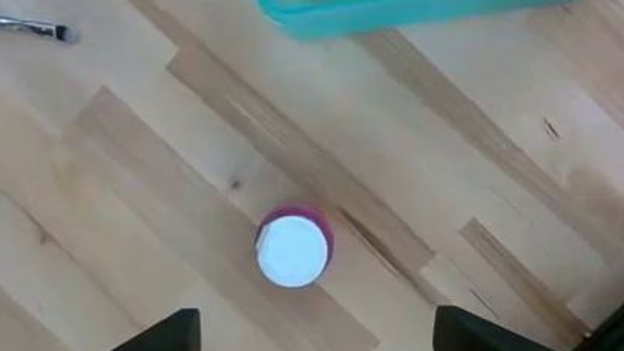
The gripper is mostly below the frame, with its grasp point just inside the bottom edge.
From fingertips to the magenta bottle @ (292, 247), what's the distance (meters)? 0.081
